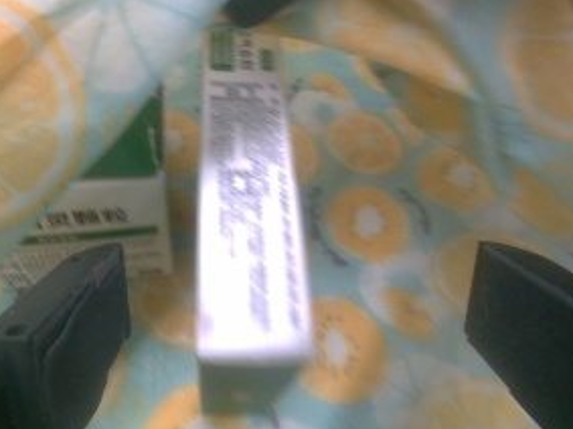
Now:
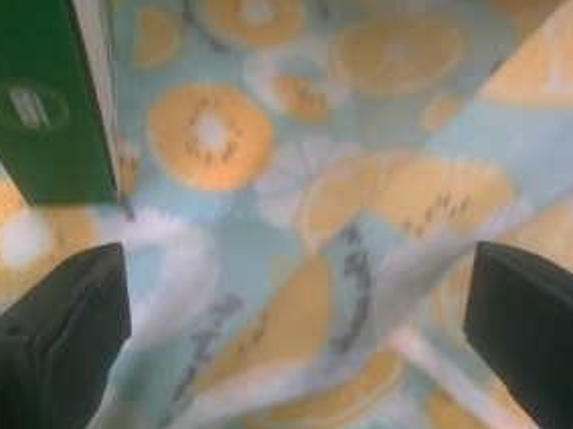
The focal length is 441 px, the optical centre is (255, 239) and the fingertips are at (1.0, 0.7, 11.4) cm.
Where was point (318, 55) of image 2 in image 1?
[423, 271]
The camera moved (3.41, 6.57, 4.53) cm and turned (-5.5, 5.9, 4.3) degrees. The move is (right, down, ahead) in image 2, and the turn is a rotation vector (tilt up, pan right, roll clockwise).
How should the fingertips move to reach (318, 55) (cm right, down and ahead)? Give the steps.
In image 1: (423, 271)
Lens distortion: small
With the camera's turn undone = (423, 271) rotated by (5.5, -5.9, -4.3) degrees = (373, 218)
Shift in y = 218 - 55 = 163 px
Pixels from centre = 218 - 239 = -21 px
Depth = (focal length * move down - pixels from centre * move ahead) / shift = (441 * 6.57 - (-21) * 4.53) / 163 = (2897.37 - (-95.13)) / 163 = 2992.5 / 163 = 18.4 cm
Right of the camera = (x - centre x) * depth / focal length = (318 - 255) * 18.4 / 441 = 2.6 cm
Down from the camera = (y - centre y) * depth / focal length = (55 - 239) * 18.4 / 441 = -7.7 cm
From the fingertips = (right, down, depth) - fingertips = (2.6, -7.7, 18.4) - (1.0, 0.7, 11.4) = (1.6, -8.4, 7.0) cm
Between the fingers? no
